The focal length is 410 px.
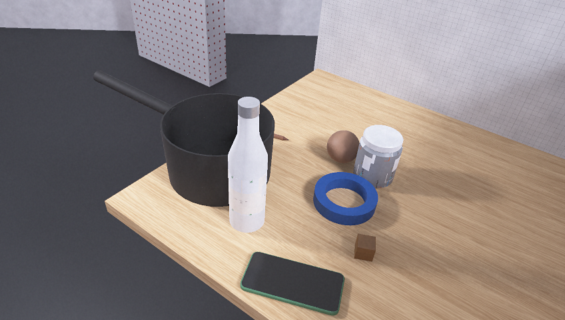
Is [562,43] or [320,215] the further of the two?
[562,43]

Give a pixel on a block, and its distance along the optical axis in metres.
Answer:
[365,247], 0.631 metres

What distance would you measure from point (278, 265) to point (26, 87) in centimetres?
226.3

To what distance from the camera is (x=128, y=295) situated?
51.98 inches

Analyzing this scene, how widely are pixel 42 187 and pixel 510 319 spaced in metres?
1.712

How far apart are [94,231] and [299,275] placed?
3.832ft

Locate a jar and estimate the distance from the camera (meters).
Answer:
(378, 155), 0.730 meters

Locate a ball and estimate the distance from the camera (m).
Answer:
[343,146], 0.793 m

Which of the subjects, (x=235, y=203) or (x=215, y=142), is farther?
(x=215, y=142)

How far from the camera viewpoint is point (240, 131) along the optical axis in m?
0.573

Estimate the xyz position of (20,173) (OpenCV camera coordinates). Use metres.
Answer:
(-1.111, 0.058, 1.733)

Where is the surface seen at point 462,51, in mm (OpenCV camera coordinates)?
(404, -244, 919)

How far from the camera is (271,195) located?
74.9 centimetres

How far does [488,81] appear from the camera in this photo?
3.005 feet

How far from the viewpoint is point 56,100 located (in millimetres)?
2197

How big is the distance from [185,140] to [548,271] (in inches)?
26.68

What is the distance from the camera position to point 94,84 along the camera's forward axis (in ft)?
7.729

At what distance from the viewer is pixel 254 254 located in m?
0.632

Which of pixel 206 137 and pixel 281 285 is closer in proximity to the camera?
pixel 281 285

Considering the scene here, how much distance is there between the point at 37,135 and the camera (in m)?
1.945
